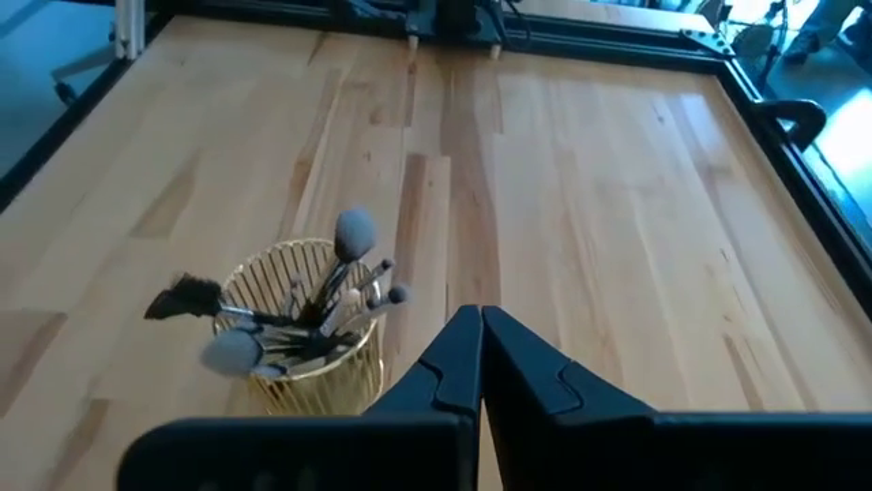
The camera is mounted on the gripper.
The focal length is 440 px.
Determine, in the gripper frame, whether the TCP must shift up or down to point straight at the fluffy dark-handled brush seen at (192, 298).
Down.
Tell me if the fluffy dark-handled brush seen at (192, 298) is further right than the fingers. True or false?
False
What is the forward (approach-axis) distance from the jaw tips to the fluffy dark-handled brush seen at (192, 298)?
7.1 cm.
